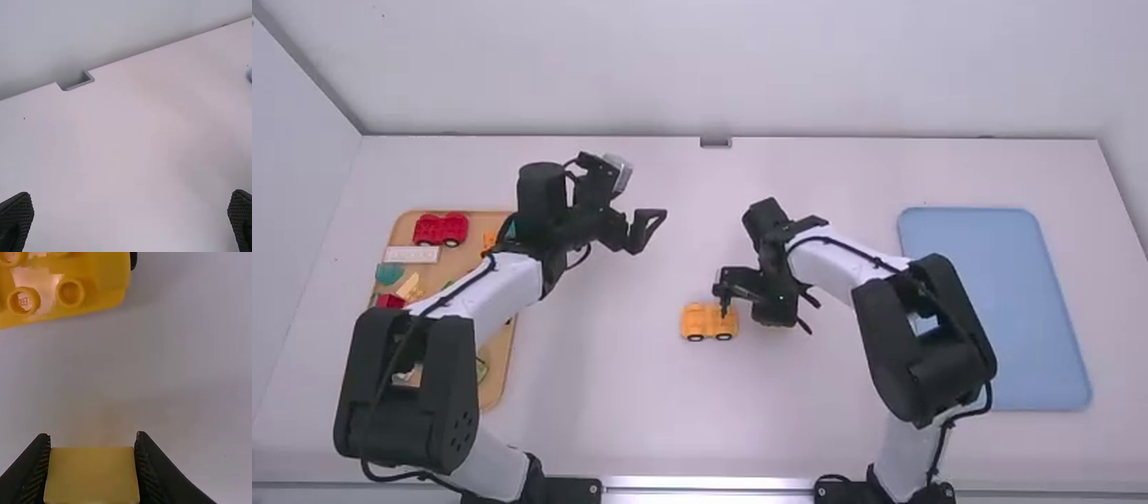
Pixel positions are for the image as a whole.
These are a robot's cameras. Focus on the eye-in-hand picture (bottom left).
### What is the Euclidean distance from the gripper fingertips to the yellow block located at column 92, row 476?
about 0.5in

